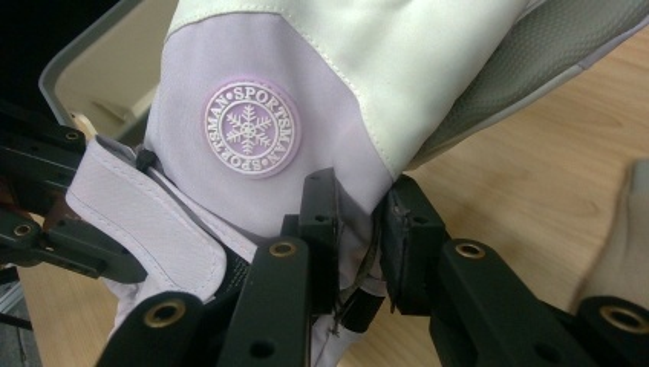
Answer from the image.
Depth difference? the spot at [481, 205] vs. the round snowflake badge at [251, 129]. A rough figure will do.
13 centimeters
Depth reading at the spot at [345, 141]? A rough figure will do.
9 centimeters
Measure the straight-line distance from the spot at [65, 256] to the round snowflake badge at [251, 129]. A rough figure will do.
10 centimeters
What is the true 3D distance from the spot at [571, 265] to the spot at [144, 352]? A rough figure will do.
22 centimeters
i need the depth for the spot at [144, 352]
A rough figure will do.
5 centimeters
